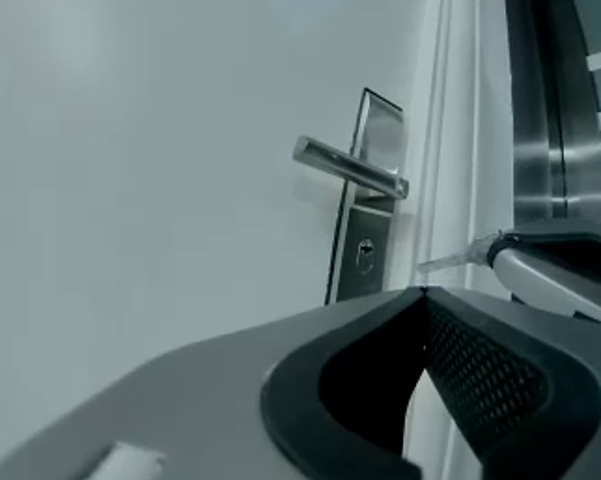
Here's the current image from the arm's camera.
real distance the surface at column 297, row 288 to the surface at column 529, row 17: 86.0 cm
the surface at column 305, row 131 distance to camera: 29.5 cm
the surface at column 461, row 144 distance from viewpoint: 34.3 cm
